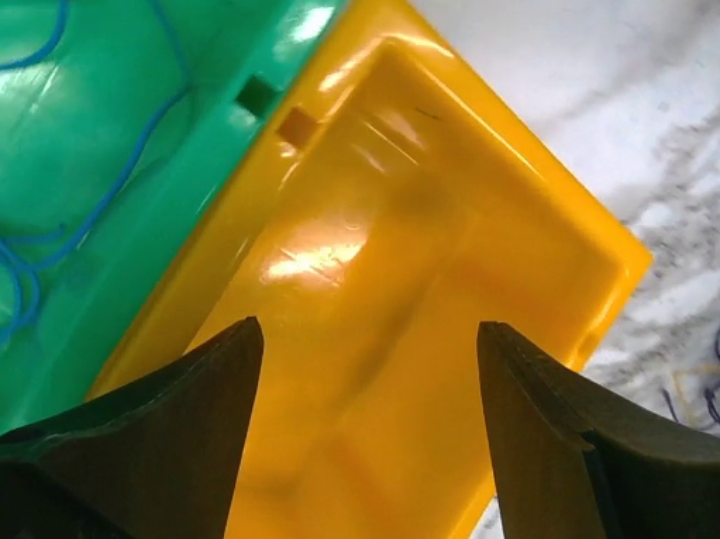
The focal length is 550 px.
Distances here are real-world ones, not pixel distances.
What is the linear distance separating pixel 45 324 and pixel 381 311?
0.360 feet

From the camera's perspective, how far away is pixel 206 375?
0.106 m

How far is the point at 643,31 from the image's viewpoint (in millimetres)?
234

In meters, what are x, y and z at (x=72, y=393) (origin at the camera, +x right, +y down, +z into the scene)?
(-0.063, 0.027, 0.125)

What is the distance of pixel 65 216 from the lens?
17.0 centimetres

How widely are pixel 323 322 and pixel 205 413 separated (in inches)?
3.99

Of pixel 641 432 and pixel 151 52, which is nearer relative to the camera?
pixel 641 432

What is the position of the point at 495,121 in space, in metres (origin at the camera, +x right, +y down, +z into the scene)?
(0.033, -0.036, 0.131)

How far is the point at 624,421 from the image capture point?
8.0 centimetres

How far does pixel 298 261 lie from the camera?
7.67 inches

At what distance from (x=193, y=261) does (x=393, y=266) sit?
0.323ft

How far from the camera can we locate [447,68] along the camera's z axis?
123mm

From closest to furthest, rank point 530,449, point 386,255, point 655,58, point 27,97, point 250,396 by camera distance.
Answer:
point 530,449
point 250,396
point 27,97
point 386,255
point 655,58

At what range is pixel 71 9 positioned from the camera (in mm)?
157

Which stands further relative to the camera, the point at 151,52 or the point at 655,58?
the point at 655,58

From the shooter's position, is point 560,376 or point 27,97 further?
point 27,97

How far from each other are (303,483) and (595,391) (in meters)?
0.149

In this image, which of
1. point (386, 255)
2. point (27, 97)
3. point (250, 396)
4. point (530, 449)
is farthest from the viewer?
point (386, 255)

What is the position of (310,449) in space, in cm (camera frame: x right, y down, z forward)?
(-1.9, 7.2, 22.2)

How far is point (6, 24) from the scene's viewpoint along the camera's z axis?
0.153 m

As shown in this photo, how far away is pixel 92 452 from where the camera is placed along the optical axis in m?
0.067
